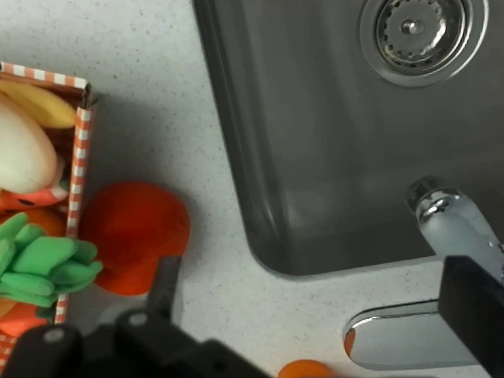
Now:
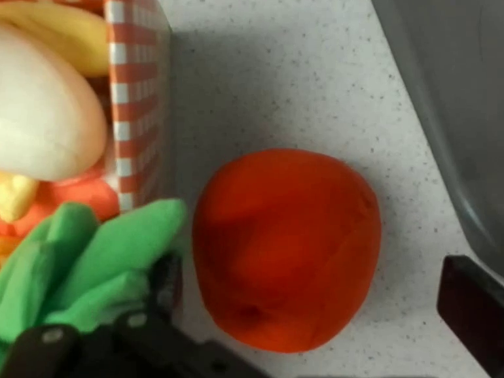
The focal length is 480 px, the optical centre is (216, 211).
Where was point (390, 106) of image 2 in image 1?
[217, 164]
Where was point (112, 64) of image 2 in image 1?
[70, 155]
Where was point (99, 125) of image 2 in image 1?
[49, 165]
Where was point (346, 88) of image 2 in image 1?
[194, 149]
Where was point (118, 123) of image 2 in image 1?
[68, 181]
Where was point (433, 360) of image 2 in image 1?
[221, 304]
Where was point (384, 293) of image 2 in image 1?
[200, 265]
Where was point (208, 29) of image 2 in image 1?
[118, 95]
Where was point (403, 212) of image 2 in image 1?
[216, 222]
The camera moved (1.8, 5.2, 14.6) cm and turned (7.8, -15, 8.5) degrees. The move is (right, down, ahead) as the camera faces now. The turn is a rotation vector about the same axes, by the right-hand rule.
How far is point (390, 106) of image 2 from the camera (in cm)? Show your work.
Match in image 1: (217, 164)
Lens distortion: small
Corrected for the turn = (217, 164) rotated by (-7.8, 15, -8.5) degrees = (343, 220)
Shift in y = 220 - 106 = 114 px
Pixels from centre = 220 - 211 = 9 px
Depth = (focal length * move down - pixels from centre * move ahead) / shift = (480 * 5.2 - 9 * 14.6) / 114 = (2496 - 131.4) / 114 = 2364.6 / 114 = 20.7 cm
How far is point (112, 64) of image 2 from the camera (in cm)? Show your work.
Match in image 1: (70, 155)
Lens distortion: small
Corrected for the turn = (70, 155) rotated by (-7.8, 15, -8.5) degrees = (198, 234)
Shift in y = 234 - 64 = 170 px
Pixels from centre = 234 - 211 = 23 px
Depth = (focal length * move down - pixels from centre * move ahead) / shift = (480 * 5.2 - 23 * 14.6) / 170 = (2496 - 335.8) / 170 = 2160.2 / 170 = 12.7 cm
